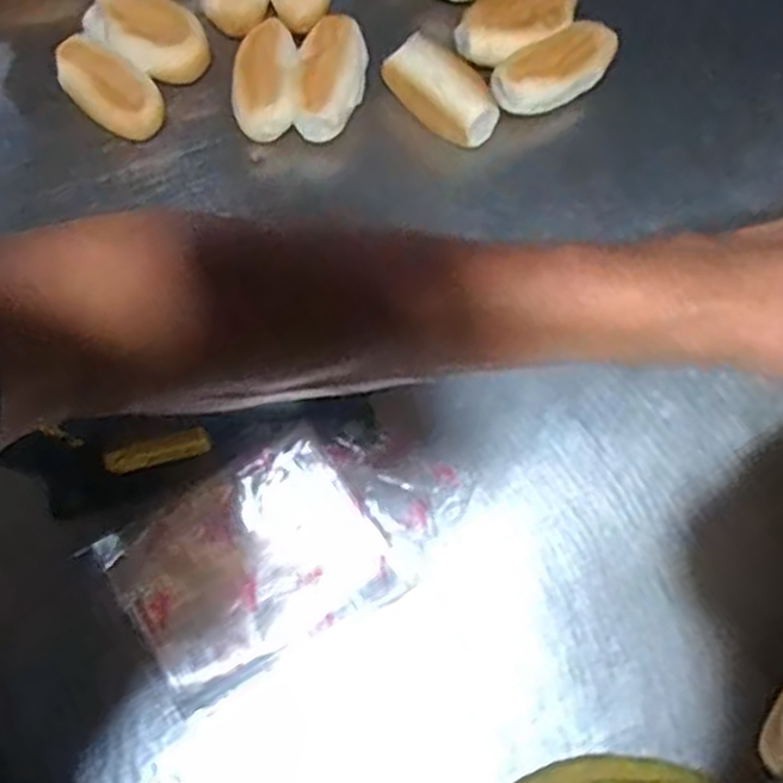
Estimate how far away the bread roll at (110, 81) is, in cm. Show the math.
Endpoints: (57, 46), (159, 131)
Real size: about 9.2 cm
Size in pixels = sqrt((159 - 57)^2 + (131 - 46)^2) = 133 px
Focal length: about 850 px
Depth = focal length * real size / size in pixels = 850 * 9.2 / 133 = 58.8 cm
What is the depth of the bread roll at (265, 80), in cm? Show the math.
Endpoints: (267, 18), (261, 143)
Real size: about 8.7 cm
Size in pixels = sqrt((267 - 261)^2 + (143 - 18)^2) = 125 px
Depth = focal length * real size / size in pixels = 850 * 8.7 / 125 = 59.2 cm
